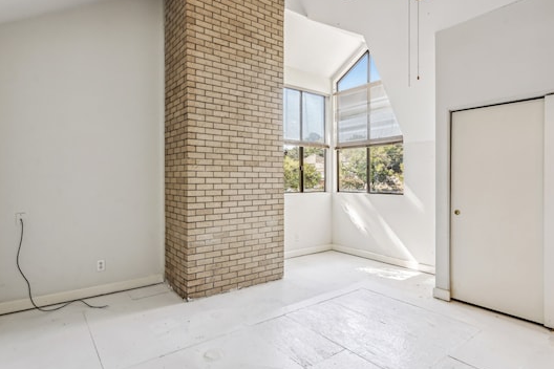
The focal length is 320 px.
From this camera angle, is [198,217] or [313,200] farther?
[313,200]

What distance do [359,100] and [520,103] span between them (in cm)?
271

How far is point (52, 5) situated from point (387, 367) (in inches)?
172

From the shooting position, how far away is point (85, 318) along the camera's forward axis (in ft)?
9.85

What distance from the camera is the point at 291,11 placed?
14.3 feet

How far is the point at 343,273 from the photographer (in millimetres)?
4576

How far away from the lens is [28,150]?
3.17m

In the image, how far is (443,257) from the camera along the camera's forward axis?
3.61 metres

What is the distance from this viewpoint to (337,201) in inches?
232

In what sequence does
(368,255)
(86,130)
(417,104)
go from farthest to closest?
(368,255)
(417,104)
(86,130)

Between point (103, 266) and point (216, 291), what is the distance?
1.32m

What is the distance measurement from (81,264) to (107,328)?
1.01m

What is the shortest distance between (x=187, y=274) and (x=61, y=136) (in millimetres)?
1977

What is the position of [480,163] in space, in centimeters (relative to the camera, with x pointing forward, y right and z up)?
(335, 205, 22)

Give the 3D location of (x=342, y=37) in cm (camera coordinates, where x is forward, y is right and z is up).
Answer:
(503, 102, 229)

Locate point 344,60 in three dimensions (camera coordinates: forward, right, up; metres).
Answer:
(5.63, 1.17, 2.16)

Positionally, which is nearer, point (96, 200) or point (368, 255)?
point (96, 200)

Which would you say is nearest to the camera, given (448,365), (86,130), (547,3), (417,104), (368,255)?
(448,365)

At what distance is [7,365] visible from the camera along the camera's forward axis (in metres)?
2.24

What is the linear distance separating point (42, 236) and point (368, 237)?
448cm

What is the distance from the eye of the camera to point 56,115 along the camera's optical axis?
10.8ft

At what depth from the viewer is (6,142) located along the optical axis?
10.0 ft

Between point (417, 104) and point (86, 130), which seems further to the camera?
point (417, 104)
